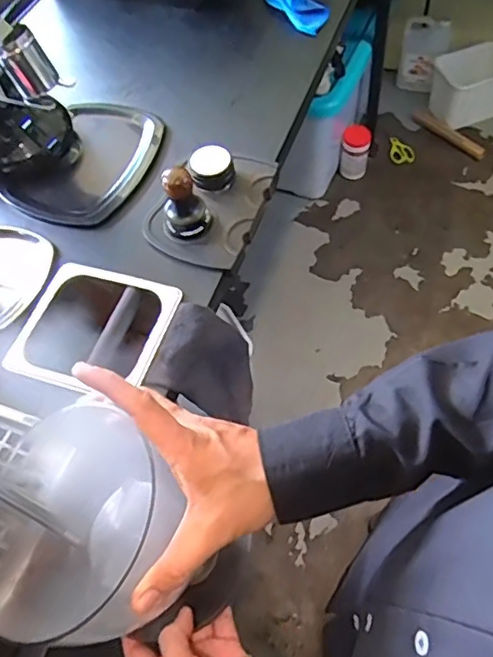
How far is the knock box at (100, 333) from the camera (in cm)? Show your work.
Edge pixels: (3, 367), (182, 293)
Actual span: about 25.5 cm
Span in the image = sqrt((182 - 3)^2 + (367 - 293)^2) = 194 px
Focal length: about 560 px
Distance from the camera = focal length * actual span / span in the image = 560 * 25.5 / 194 = 73.6 cm
